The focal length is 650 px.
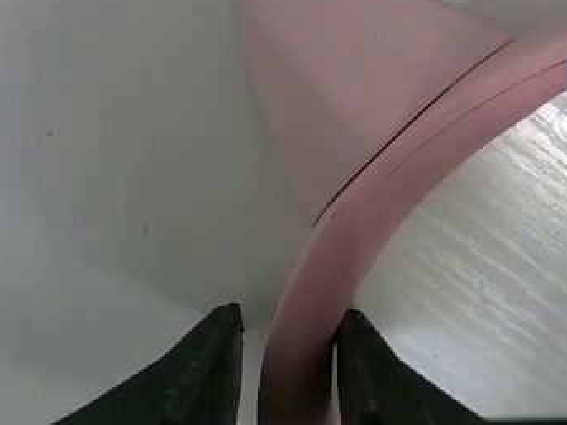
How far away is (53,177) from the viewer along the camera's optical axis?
5.86 inches

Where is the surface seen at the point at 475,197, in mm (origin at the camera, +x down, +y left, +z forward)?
(-3, -41, 138)

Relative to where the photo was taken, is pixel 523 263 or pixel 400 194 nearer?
pixel 400 194

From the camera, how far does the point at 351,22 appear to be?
0.354 ft

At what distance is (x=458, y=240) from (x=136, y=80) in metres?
0.078

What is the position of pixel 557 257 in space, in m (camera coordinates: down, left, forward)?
(0.010, -0.061, 0.140)

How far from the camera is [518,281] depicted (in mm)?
143

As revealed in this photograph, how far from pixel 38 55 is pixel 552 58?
102mm

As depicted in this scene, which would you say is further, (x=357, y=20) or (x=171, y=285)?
(x=171, y=285)

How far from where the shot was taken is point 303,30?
10.9 cm

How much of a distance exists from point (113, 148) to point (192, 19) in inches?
1.31

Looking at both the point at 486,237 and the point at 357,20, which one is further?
the point at 486,237

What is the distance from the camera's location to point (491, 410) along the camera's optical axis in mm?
155

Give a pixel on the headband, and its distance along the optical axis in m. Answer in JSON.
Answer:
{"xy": [443, 144], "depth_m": 0.101}

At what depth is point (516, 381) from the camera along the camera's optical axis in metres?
0.151

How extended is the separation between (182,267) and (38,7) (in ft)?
0.206

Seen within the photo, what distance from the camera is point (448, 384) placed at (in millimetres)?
154

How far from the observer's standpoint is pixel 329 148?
0.364ft
